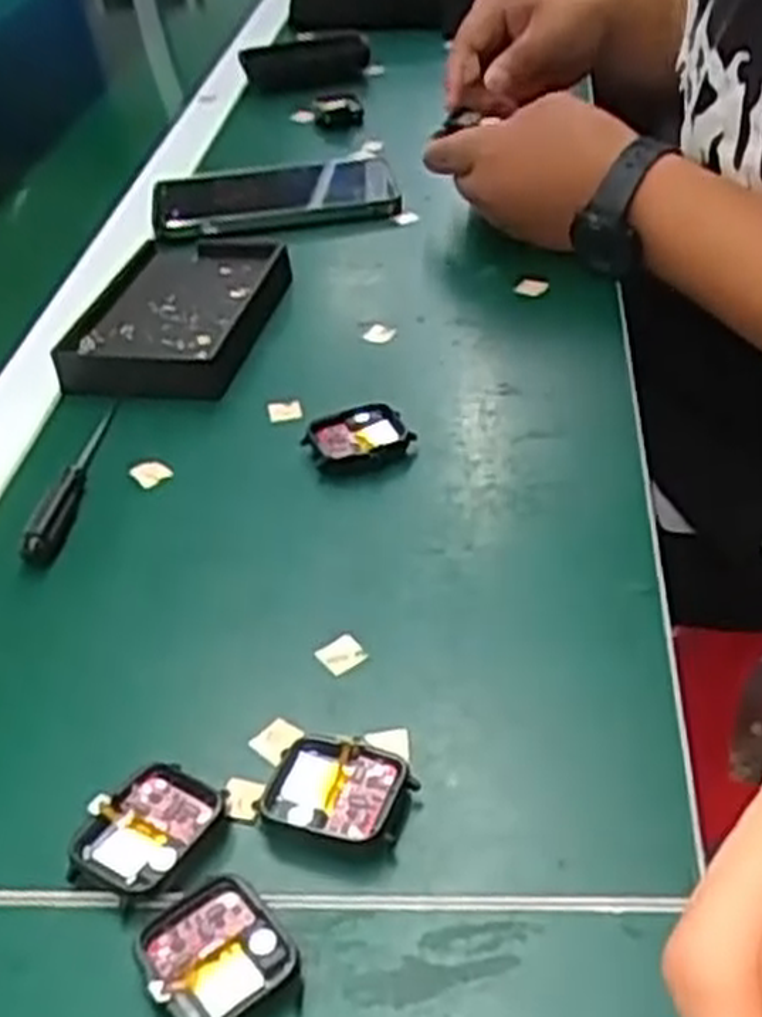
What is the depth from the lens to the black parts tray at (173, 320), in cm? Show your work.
Edge pixels: (62, 389), (286, 248)
Actual size across the view ≈ 15.0 cm
Size in pixels = sqrt((286 - 62)^2 + (389 - 248)^2) = 265 px
Focal length ≈ 1100 px
Distance from the camera = focal length * actual size / size in pixels = 1100 * 15.0 / 265 = 62.3 cm
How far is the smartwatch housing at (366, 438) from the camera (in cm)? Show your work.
Edge pixels: (311, 455), (404, 423)
Actual size across the view ≈ 4.6 cm
Size in pixels = sqrt((404 - 311)^2 + (455 - 423)^2) = 98 px
Distance from the camera = focal length * actual size / size in pixels = 1100 * 4.6 / 98 = 51.6 cm
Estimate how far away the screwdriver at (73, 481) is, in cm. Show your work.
Edge pixels: (118, 402), (26, 566)
Actual size across the view ≈ 8.7 cm
Size in pixels = sqrt((118 - 26)^2 + (566 - 402)^2) = 188 px
Distance from the camera = focal length * actual size / size in pixels = 1100 * 8.7 / 188 = 50.9 cm
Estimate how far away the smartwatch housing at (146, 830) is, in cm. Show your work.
Edge pixels: (178, 766), (102, 889)
Actual size across the view ≈ 4.6 cm
Size in pixels = sqrt((178 - 102)^2 + (889 - 766)^2) = 145 px
Distance from the camera = focal length * actual size / size in pixels = 1100 * 4.6 / 145 = 34.9 cm
